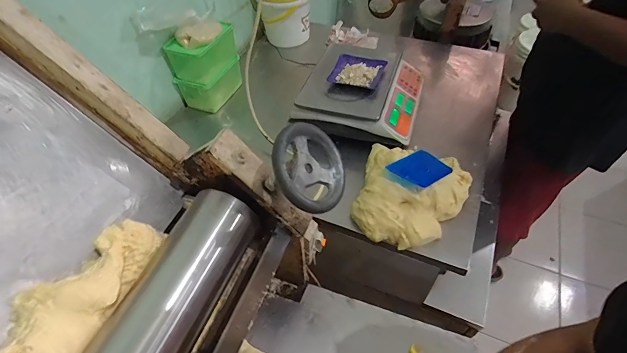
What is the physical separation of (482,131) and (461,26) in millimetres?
474

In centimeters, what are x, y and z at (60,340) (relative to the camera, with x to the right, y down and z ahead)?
(-28.5, 18.5, 38.8)

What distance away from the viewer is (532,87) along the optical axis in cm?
97.0

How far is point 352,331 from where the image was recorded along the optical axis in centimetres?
72.1

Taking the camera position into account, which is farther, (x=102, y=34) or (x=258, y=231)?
(x=102, y=34)

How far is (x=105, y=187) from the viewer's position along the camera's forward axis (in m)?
0.530

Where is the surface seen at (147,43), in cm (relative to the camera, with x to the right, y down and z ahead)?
(-44.3, -35.5, 91.8)

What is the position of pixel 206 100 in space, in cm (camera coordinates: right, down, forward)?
(-32.4, -22.8, 103.9)

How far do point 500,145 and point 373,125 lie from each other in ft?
1.634

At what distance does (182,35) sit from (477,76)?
90.1 cm

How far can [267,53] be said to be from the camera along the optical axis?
3.959 feet

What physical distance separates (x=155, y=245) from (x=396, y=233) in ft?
1.512

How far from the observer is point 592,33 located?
76.2cm

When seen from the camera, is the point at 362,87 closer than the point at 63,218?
No

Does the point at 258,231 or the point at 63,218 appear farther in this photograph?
the point at 258,231

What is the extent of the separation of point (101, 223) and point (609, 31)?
1064 millimetres

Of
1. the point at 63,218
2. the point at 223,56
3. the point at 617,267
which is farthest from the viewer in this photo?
the point at 617,267

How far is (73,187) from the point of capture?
0.505 metres

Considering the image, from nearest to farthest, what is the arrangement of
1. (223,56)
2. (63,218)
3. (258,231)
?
(63,218)
(258,231)
(223,56)

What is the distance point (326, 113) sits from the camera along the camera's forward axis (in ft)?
2.971

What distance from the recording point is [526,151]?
1.089m

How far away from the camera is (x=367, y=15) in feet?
6.479
